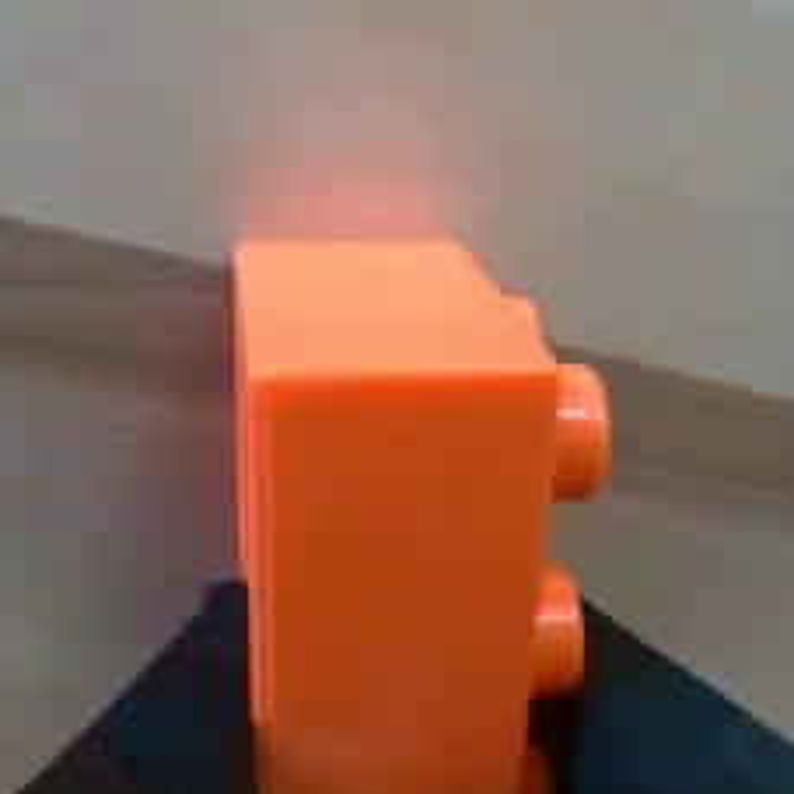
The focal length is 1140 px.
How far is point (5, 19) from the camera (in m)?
0.09
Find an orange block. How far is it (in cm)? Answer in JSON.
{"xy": [424, 421], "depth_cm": 7.1}
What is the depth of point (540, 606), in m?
0.08
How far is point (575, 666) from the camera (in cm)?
8.2
